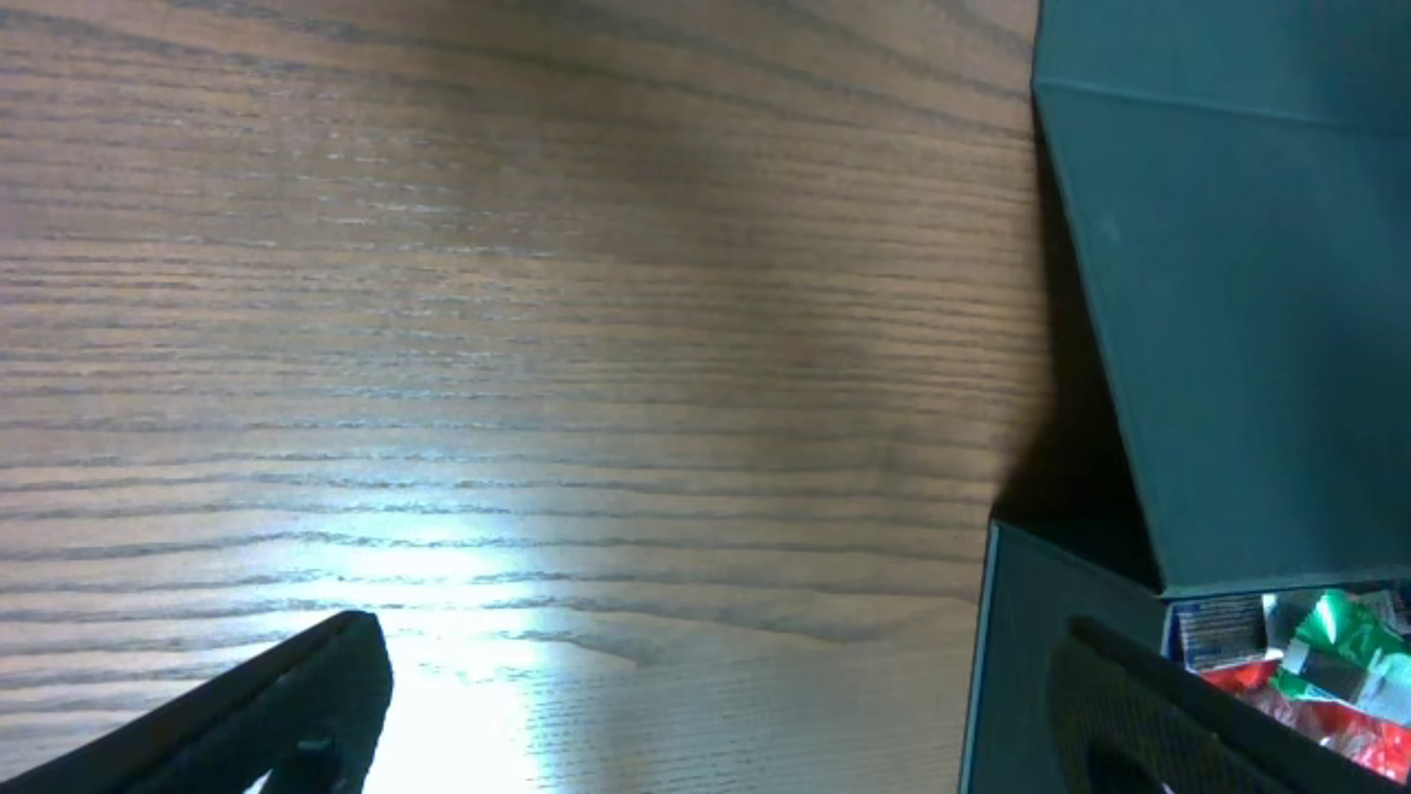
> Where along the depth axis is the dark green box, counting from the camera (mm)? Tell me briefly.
267 millimeters from the camera.
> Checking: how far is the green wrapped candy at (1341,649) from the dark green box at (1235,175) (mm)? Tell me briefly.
About 172 millimeters.
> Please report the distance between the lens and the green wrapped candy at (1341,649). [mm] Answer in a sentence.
The camera is 238 millimeters from the green wrapped candy at (1341,649).
